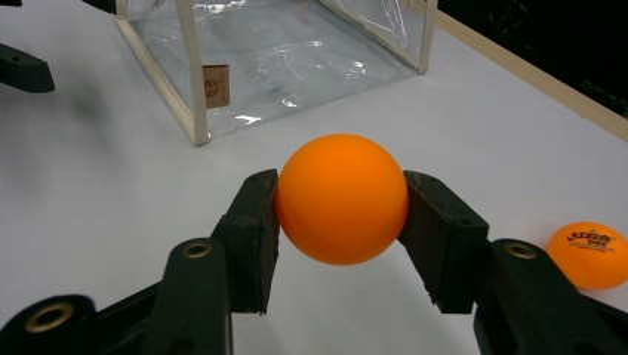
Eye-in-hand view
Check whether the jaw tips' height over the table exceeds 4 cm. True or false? true
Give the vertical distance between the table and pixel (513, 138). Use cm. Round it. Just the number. 0
